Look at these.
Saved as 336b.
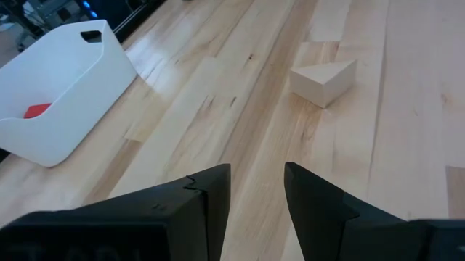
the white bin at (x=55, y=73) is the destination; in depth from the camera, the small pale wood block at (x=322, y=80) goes farther
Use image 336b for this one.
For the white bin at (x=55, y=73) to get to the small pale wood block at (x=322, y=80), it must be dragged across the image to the right.
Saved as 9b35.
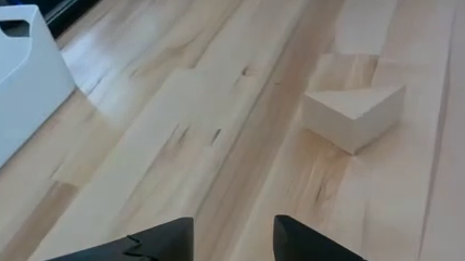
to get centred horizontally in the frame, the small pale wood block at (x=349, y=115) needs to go left.
